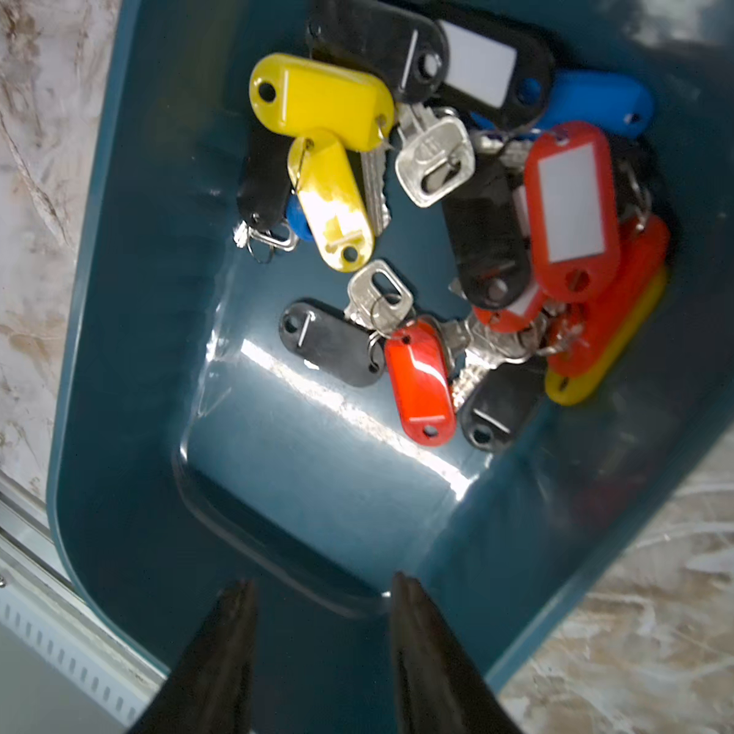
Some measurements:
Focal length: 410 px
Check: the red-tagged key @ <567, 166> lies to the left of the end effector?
no

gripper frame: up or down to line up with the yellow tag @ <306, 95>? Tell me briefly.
It's up in the gripper's frame.

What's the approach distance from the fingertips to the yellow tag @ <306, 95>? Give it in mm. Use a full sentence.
Projected onto the approach axis, the distance from the fingertips to the yellow tag @ <306, 95> comes to 96mm.

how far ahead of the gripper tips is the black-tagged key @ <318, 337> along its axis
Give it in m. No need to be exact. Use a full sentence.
The forward offset of the black-tagged key @ <318, 337> from the gripper's fingertips along the gripper's axis is 0.10m.

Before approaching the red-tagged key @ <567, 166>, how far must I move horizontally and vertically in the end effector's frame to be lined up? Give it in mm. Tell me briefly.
It's 69mm to the right and 83mm up.

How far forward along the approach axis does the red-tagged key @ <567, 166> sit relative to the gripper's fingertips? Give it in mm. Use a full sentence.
To be level with the red-tagged key @ <567, 166>, the gripper must still advance 67mm.

